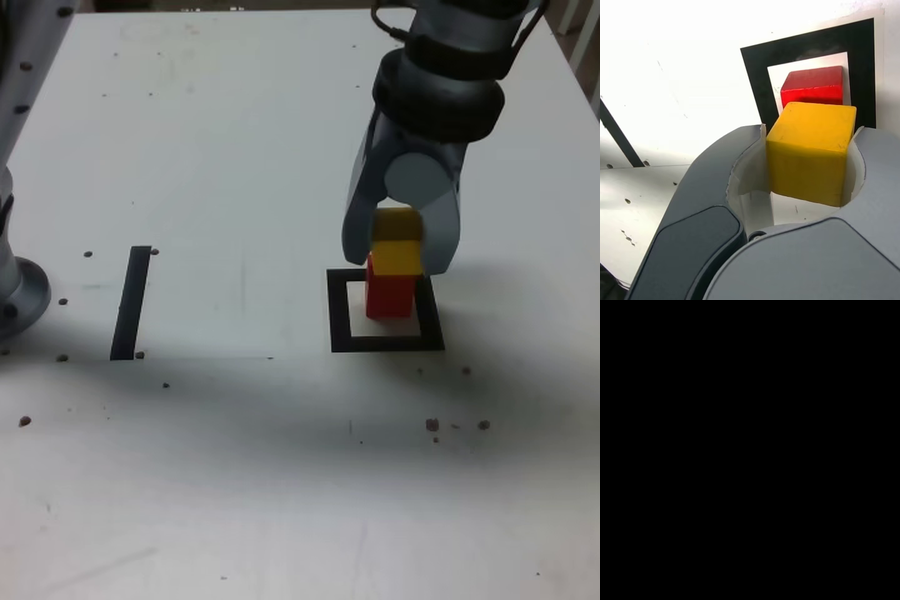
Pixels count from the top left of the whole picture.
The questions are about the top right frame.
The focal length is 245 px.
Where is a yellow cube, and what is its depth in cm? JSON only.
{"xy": [809, 150], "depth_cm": 11.2}
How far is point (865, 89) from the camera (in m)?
0.186
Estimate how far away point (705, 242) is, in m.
0.066
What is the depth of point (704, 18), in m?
0.185
